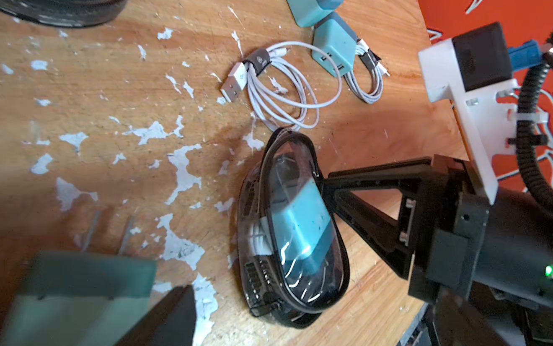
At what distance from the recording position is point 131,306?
127 mm

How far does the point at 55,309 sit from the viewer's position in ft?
0.378

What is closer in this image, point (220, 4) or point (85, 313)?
point (85, 313)

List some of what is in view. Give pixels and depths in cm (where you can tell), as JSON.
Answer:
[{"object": "filled pouch", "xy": [291, 235], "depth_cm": 15.8}, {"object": "white cable", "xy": [261, 240]}]

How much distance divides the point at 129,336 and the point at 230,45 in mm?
181

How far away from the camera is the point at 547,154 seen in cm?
46.7

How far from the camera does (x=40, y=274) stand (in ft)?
0.375

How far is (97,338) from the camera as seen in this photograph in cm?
12.1

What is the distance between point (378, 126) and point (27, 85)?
0.953ft

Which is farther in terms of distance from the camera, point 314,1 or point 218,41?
point 314,1

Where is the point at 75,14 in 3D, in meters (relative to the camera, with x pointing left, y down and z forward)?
(0.094, -0.072, 0.144)

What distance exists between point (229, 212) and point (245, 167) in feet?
0.100

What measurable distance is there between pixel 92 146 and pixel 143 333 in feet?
0.335

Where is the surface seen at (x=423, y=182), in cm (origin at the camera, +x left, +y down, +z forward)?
(-9.3, 0.6, 16.6)

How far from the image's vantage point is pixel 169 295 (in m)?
0.095

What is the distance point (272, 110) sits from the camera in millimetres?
222

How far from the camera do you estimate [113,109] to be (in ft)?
0.514

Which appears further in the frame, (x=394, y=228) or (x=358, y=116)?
(x=358, y=116)
